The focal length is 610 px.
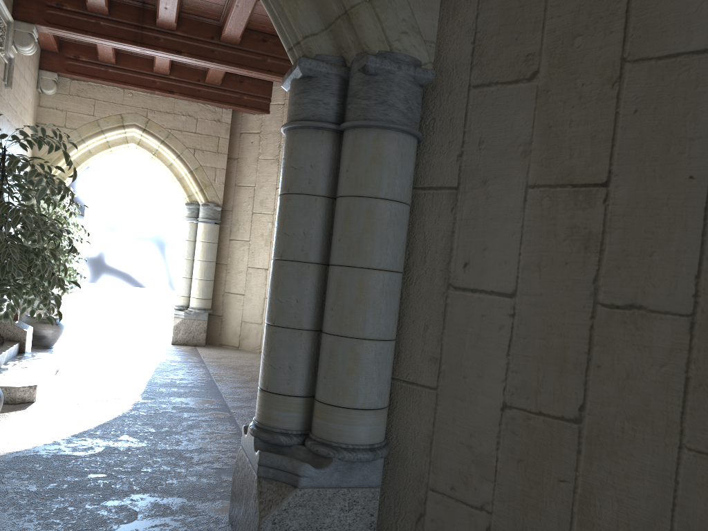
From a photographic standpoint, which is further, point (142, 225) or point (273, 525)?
point (142, 225)

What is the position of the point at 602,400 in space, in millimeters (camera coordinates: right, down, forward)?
(688, 295, 1696)

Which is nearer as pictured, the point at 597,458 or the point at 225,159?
the point at 597,458

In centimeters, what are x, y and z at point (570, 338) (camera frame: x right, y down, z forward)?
(63, 13, 177)

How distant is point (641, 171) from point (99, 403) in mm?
3680

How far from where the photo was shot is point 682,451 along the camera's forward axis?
155 centimetres

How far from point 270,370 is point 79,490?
1.14 m

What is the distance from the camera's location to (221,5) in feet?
18.0

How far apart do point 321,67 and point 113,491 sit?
6.36 ft

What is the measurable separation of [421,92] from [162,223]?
769 cm

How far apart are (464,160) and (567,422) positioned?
90 cm

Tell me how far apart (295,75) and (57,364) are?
3804 millimetres

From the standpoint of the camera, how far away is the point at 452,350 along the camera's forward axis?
2031 millimetres

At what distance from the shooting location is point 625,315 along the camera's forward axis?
1.67 meters

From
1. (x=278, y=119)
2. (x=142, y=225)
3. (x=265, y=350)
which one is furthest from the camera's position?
(x=142, y=225)

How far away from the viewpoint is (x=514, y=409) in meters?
1.87

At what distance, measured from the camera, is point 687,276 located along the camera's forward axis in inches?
61.8

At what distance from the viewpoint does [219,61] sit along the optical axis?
588 cm

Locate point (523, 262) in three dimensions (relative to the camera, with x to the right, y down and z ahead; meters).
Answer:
(0.52, -0.10, 1.88)

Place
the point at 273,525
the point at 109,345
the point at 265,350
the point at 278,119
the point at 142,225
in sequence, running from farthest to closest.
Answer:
the point at 142,225, the point at 278,119, the point at 109,345, the point at 265,350, the point at 273,525

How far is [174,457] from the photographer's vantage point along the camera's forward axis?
317 cm

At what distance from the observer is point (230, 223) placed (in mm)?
7751
